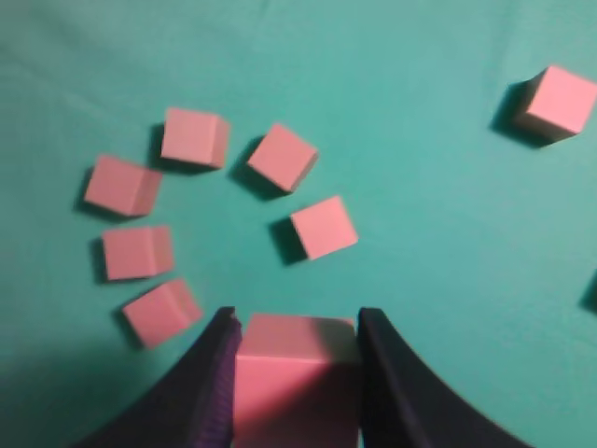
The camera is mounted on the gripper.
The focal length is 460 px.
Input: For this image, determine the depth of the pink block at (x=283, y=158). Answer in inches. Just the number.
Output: 10.7
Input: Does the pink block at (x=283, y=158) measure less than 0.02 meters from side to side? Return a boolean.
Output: False
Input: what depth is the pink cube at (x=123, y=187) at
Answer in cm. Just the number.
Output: 27.7
